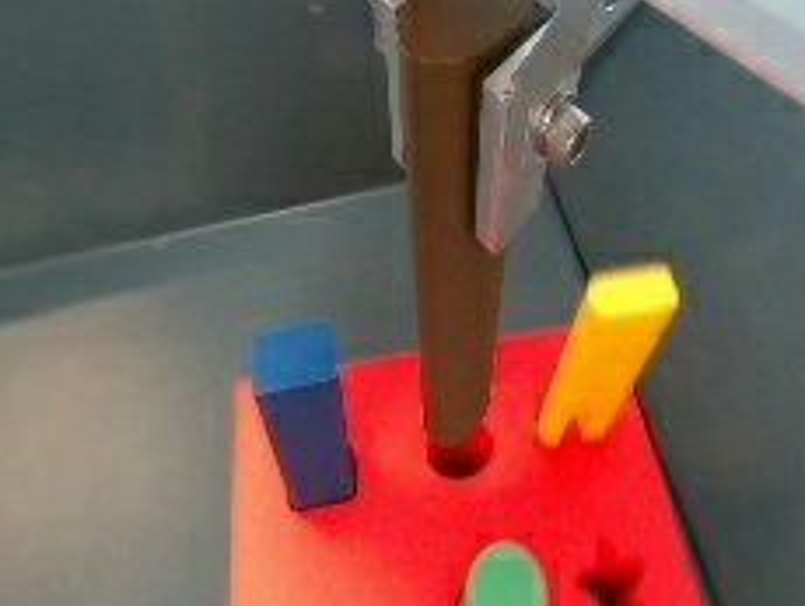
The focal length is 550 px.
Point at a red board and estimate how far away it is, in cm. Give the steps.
Pixel: (386, 565)
Endpoints: (232, 530), (677, 530)
Size in the image = 677 − 232 = 445 px
True size ≈ 23.2 cm
Depth = focal length × true size / size in the image = 550 × 23.2 / 445 = 28.7 cm
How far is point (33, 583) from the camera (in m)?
0.30
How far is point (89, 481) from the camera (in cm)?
32.8
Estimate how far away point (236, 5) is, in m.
0.35
